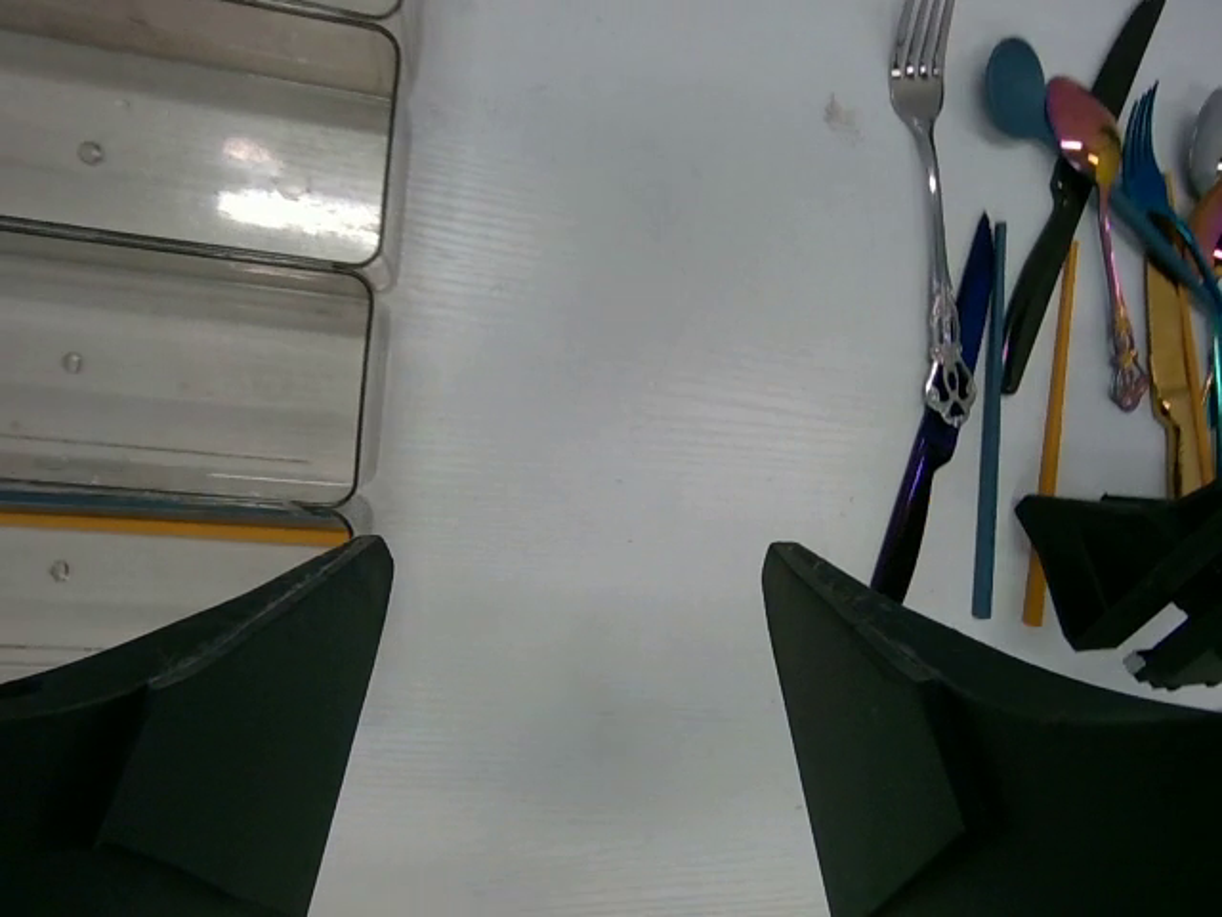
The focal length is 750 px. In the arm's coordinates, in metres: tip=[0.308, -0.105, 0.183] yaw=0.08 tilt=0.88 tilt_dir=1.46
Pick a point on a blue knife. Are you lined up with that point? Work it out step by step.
Blue knife: at (936, 444)
Going straight down, the gripper lands at: (500, 502)
Offset right in the picture ≈ 0.199 m
Offset up in the picture ≈ 0.026 m
Picture right, in the arm's axes = (cos(yaw), sin(yaw)) = (cos(0.08), sin(0.08)) = (0.997, 0.080)
Picture up, in the arm's axes = (-sin(yaw), cos(yaw)) = (-0.080, 0.997)
Move = offset right * picture right + offset up * picture up = 0.199 * (0.997, 0.080) + 0.026 * (-0.080, 0.997) = (0.196, 0.042) m
Target = tip + move = (0.308, -0.105) + (0.196, 0.042) = (0.504, -0.063) m
Length of the move = sqrt(0.196^2 + 0.042^2) = 0.200 m
Lined up (within 0.02 m)? 0.200 >= 0.02, so no
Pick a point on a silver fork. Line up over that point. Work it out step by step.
Silver fork: at (923, 33)
Going straight down, the gripper lands at: (500, 502)
Offset right in the picture ≈ 0.185 m
Offset up in the picture ≈ 0.210 m
Picture right, in the arm's axes = (cos(yaw), sin(yaw)) = (cos(0.08), sin(0.08)) = (0.997, 0.080)
Picture up, in the arm's axes = (-sin(yaw), cos(yaw)) = (-0.080, 0.997)
Move = offset right * picture right + offset up * picture up = 0.185 * (0.997, 0.080) + 0.210 * (-0.080, 0.997) = (0.168, 0.224) m
Target = tip + move = (0.308, -0.105) + (0.168, 0.224) = (0.476, 0.119) m
Length of the move = sqrt(0.168^2 + 0.224^2) = 0.280 m
Lined up already (within 0.02 m)? 0.280 >= 0.02, so no
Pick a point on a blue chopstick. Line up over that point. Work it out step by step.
Blue chopstick: at (990, 447)
Going straight down, the gripper lands at: (500, 502)
Offset right in the picture ≈ 0.227 m
Offset up in the picture ≈ 0.025 m
Picture right, in the arm's axes = (cos(yaw), sin(yaw)) = (cos(0.08), sin(0.08)) = (0.997, 0.080)
Picture up, in the arm's axes = (-sin(yaw), cos(yaw)) = (-0.080, 0.997)
Move = offset right * picture right + offset up * picture up = 0.227 * (0.997, 0.080) + 0.025 * (-0.080, 0.997) = (0.224, 0.043) m
Target = tip + move = (0.308, -0.105) + (0.224, 0.043) = (0.532, -0.062) m
Length of the move = sqrt(0.224^2 + 0.043^2) = 0.228 m
Lined up already (within 0.02 m)? 0.228 >= 0.02, so no
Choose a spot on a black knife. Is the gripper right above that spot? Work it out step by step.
Black knife: at (1072, 190)
Going straight down, the gripper lands at: (500, 502)
Offset right in the picture ≈ 0.265 m
Offset up in the picture ≈ 0.146 m
Picture right, in the arm's axes = (cos(yaw), sin(yaw)) = (cos(0.08), sin(0.08)) = (0.997, 0.080)
Picture up, in the arm's axes = (-sin(yaw), cos(yaw)) = (-0.080, 0.997)
Move = offset right * picture right + offset up * picture up = 0.265 * (0.997, 0.080) + 0.146 * (-0.080, 0.997) = (0.253, 0.167) m
Target = tip + move = (0.308, -0.105) + (0.253, 0.167) = (0.561, 0.062) m
Length of the move = sqrt(0.253^2 + 0.167^2) = 0.303 m
Lined up (within 0.02 m)? 0.303 >= 0.02, so no
